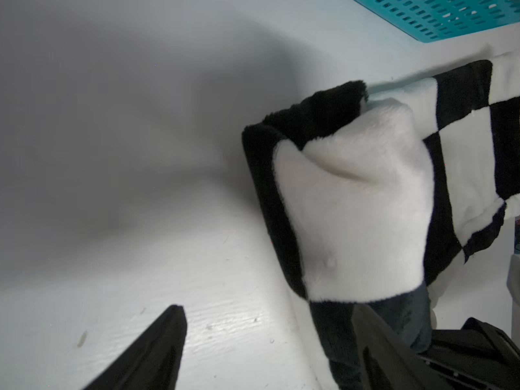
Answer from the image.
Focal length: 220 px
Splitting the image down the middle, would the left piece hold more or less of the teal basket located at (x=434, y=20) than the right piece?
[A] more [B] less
[B] less

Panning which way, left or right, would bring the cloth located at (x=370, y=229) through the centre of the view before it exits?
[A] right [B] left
[A] right

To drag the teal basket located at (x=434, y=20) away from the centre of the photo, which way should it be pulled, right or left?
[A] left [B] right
[B] right

